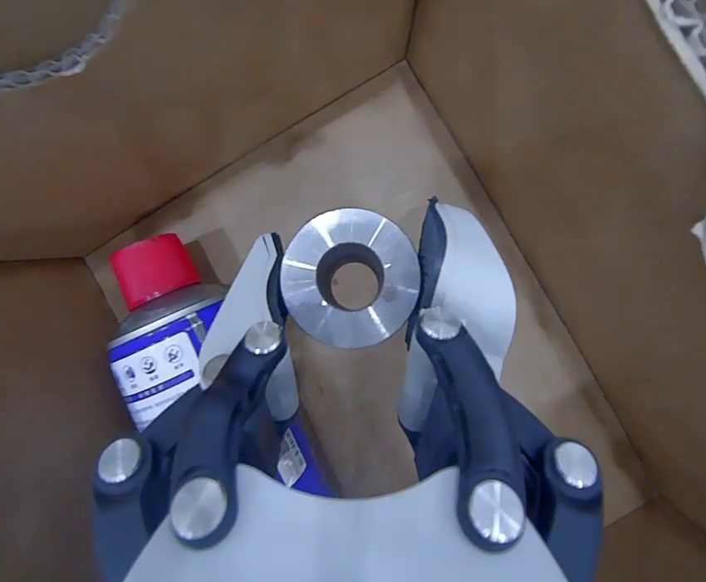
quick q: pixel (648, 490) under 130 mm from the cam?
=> nope
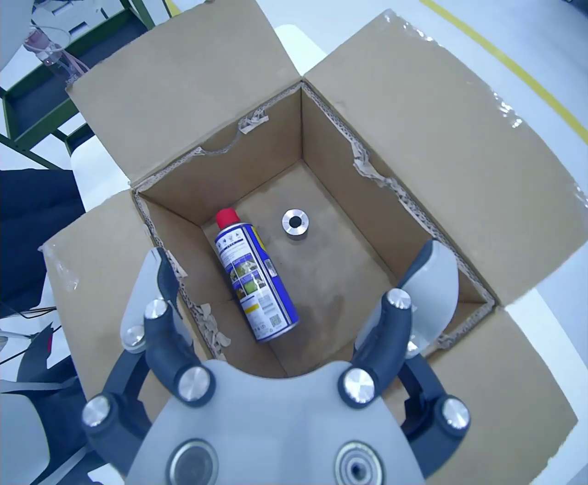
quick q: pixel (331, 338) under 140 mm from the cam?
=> nope
